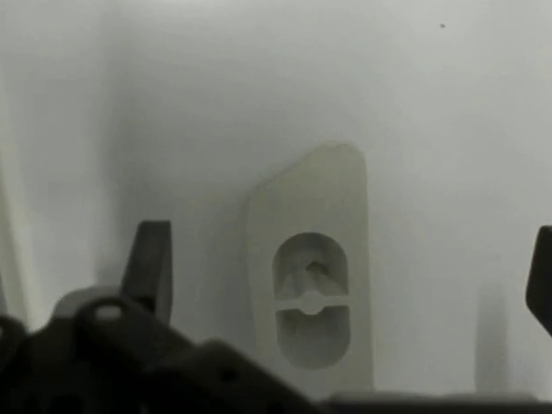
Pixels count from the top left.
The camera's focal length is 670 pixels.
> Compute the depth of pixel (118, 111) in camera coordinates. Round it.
20 centimetres.
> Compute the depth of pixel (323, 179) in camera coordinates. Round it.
20 centimetres.
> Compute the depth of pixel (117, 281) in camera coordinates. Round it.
21 centimetres.
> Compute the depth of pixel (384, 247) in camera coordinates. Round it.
21 centimetres.
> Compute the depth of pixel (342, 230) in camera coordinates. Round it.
21 centimetres.
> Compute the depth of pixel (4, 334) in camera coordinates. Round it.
10 centimetres.
